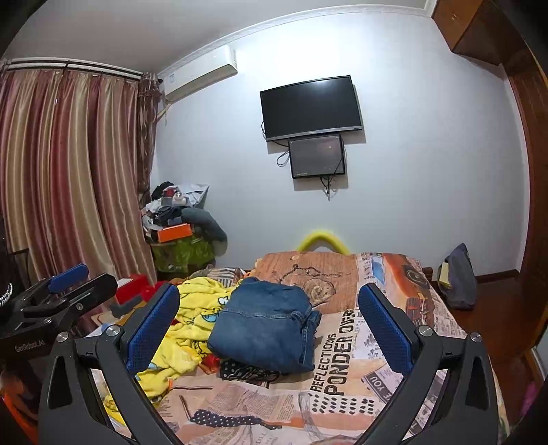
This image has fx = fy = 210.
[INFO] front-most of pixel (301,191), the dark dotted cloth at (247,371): The dark dotted cloth at (247,371).
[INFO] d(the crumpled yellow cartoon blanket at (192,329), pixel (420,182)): 5.3 feet.
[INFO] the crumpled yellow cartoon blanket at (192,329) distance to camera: 1.8 feet.
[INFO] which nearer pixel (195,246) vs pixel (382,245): Pixel (382,245).
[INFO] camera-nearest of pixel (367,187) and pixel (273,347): Pixel (273,347).
